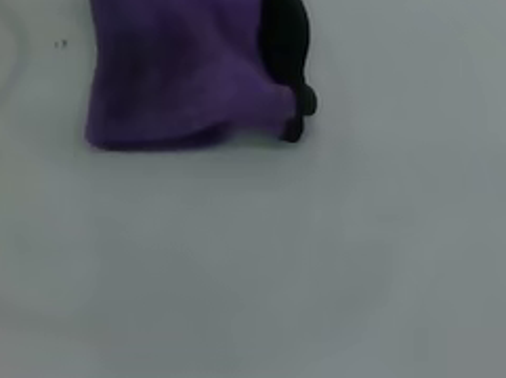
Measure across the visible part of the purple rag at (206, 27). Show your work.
Real span ≈ 9.7 cm
Edges: (95, 27), (307, 27)
Span in pixels = 307 - 95 = 212 px
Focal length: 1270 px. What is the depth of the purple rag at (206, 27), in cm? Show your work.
Distance from the camera = focal length * real span / span in pixels = 1270 * 9.7 / 212 = 58.1 cm
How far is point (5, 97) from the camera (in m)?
0.58
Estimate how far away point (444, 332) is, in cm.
50.8
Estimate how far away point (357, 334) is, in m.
0.51
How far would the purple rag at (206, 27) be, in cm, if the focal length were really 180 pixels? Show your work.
Distance from the camera = focal length * real span / span in pixels = 180 * 9.7 / 212 = 8.2 cm
